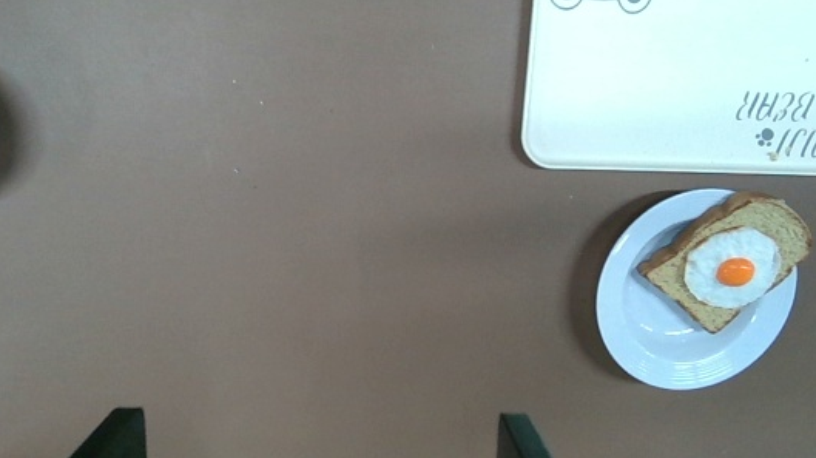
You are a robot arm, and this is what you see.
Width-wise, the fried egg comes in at 0.10m.
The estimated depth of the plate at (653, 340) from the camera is 0.64m.
